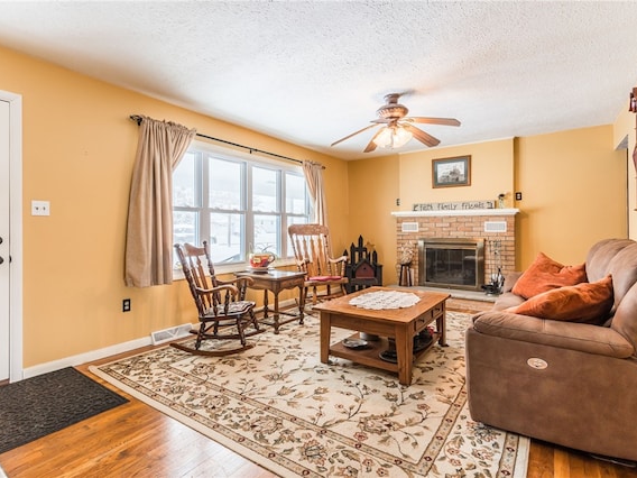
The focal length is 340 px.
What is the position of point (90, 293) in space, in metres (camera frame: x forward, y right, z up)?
(2.84, -1.95, -0.46)

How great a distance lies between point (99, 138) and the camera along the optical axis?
2893 mm

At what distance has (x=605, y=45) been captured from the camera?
102 inches

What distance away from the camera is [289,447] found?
1.69 metres

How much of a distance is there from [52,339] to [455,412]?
296 cm

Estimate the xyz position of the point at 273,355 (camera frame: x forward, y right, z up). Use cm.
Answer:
(293, -40, -100)

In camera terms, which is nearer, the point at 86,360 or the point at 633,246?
the point at 633,246

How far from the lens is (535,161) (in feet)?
16.5

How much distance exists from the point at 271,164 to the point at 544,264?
3.43m

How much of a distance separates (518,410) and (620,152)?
4.47 metres

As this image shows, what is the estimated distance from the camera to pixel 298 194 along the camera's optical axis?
5506 millimetres

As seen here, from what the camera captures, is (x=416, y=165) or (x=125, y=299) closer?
(x=125, y=299)

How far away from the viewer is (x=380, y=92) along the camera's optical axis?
11.0ft

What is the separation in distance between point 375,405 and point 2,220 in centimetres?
289

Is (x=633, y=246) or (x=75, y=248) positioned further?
(x=75, y=248)

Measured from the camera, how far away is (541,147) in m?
5.00

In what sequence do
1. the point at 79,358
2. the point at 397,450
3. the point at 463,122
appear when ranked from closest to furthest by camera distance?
the point at 397,450
the point at 79,358
the point at 463,122

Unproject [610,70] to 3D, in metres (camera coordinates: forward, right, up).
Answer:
(3.00, 2.46, 1.43)

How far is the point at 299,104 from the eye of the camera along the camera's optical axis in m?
3.63

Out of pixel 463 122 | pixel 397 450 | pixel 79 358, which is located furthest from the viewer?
pixel 463 122

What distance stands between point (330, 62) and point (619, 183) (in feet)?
14.0

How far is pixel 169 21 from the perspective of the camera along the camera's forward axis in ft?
6.99

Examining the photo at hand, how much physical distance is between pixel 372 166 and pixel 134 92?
423cm
